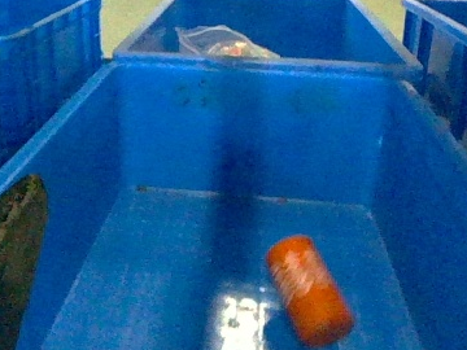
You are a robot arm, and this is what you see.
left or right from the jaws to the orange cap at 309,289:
Right.
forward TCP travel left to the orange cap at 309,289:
21.5 cm.
